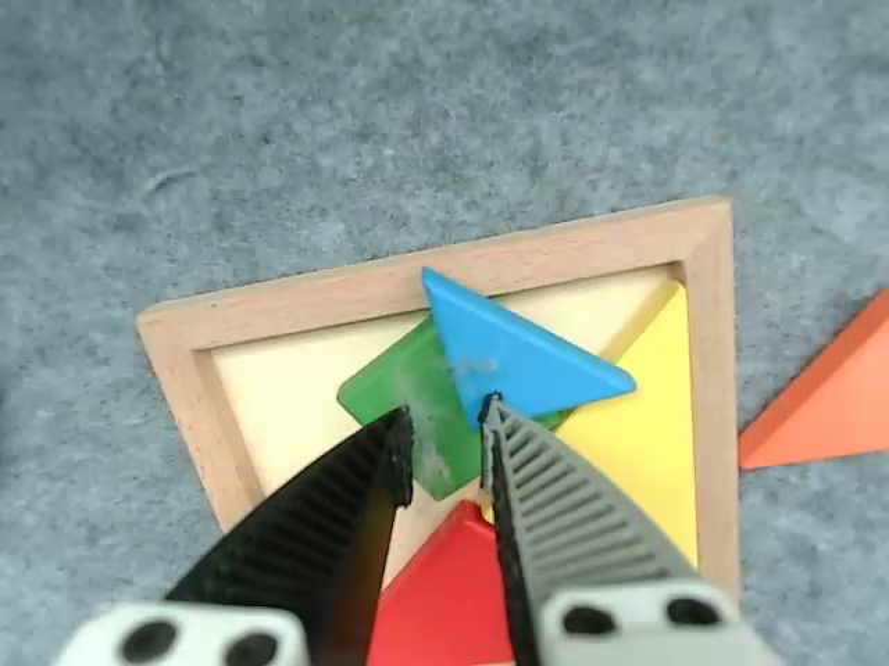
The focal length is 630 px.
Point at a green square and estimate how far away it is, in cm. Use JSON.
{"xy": [409, 375], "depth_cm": 13.2}
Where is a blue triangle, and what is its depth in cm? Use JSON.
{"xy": [502, 353], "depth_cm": 12.0}
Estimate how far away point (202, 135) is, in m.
0.124
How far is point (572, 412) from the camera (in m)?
0.135
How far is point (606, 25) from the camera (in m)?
0.115
